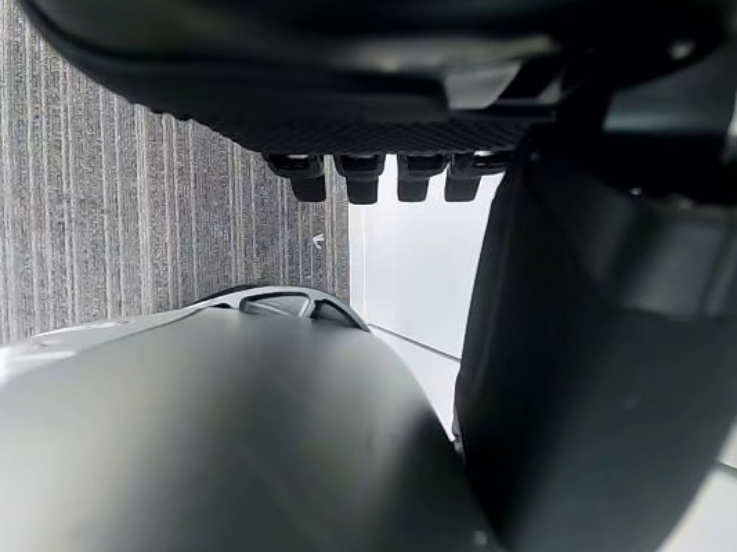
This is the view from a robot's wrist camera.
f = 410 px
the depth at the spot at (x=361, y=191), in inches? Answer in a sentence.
I'd say 5.5 inches.
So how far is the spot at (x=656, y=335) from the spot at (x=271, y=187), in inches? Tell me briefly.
Estimated: 22.3 inches.
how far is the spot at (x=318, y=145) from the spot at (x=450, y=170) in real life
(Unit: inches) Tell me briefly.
About 2.0 inches.
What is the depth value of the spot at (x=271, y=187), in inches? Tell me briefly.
About 22.4 inches from the camera.
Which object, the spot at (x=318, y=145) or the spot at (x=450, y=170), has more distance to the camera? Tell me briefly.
Looks like the spot at (x=450, y=170).
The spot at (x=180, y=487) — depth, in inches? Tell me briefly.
Somewhere near 2.5 inches.
